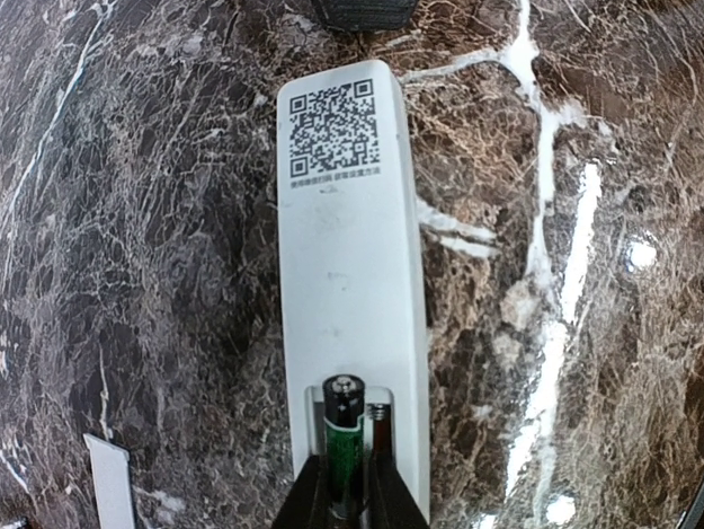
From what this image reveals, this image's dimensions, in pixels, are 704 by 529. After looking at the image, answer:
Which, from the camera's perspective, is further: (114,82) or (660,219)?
(114,82)

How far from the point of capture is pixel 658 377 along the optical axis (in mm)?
95

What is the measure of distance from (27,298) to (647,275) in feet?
0.875

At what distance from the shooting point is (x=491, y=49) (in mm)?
115

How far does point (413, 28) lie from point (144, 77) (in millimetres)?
119

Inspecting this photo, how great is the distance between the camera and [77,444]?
136 millimetres

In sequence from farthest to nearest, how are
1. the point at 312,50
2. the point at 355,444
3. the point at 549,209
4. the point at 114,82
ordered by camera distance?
1. the point at 114,82
2. the point at 312,50
3. the point at 549,209
4. the point at 355,444

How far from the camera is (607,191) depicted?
104 millimetres

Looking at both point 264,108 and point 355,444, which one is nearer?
point 355,444

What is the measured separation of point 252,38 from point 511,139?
10.6 cm

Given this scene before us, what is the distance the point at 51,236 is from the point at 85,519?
145 mm

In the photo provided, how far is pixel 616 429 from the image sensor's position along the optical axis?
96 millimetres

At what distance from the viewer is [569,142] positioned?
0.352 ft

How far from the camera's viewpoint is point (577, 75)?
10.8 cm

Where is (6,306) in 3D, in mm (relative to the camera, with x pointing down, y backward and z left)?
(24, -154, 193)

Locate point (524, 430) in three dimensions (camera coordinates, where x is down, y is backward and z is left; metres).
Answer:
(0.050, -0.103, -0.053)

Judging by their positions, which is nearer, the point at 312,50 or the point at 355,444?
the point at 355,444

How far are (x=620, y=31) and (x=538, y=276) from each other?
0.104 m

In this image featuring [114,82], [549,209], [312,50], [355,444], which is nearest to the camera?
[355,444]

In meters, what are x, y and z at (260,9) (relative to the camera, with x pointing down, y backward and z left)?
(-0.107, -0.135, 0.038)

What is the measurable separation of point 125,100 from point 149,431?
0.144 meters

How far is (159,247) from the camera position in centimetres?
13.3

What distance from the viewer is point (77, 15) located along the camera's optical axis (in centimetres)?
16.7
